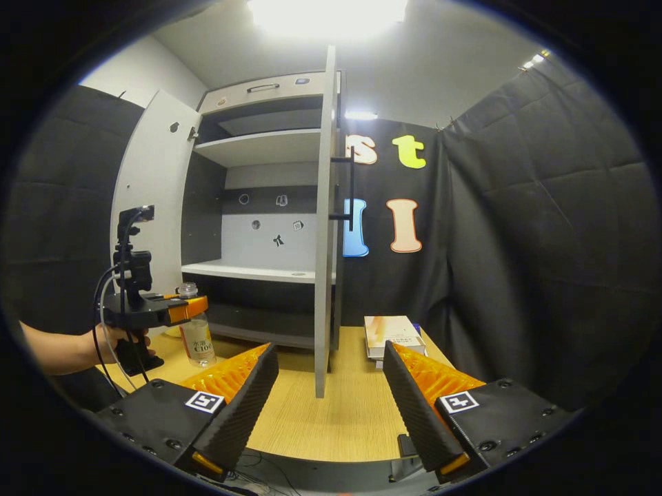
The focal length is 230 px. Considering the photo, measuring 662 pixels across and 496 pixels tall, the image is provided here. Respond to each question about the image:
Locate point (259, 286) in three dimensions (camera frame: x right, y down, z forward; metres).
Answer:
(-0.284, 0.172, 0.837)

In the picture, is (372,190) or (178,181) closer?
(178,181)

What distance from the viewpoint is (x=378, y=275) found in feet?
3.544

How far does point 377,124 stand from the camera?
1175 millimetres

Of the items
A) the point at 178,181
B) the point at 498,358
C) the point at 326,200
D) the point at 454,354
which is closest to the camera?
the point at 326,200

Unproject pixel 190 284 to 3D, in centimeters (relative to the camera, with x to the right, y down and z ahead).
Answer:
(-27.3, 8.0, 36.1)

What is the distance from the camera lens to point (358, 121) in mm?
1175

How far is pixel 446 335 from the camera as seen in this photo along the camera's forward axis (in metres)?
0.996

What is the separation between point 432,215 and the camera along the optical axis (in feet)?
3.651

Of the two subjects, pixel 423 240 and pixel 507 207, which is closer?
pixel 507 207

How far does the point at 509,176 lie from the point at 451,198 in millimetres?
453

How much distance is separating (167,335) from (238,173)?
2.751ft

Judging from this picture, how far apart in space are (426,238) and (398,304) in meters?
0.425

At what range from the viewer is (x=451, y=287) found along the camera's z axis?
1.033 metres

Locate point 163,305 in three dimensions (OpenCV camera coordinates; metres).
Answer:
(-0.254, 0.097, 0.253)

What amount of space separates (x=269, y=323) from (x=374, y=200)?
82.0cm

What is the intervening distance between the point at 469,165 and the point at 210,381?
4.254 feet

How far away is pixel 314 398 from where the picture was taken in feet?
1.457

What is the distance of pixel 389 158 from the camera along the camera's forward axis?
1.130 m

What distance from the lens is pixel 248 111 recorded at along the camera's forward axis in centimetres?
60.8

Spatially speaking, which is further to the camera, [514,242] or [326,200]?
[514,242]

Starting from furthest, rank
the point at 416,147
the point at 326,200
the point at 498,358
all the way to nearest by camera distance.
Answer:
the point at 416,147 > the point at 498,358 > the point at 326,200

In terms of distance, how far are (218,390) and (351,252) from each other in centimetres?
94.6
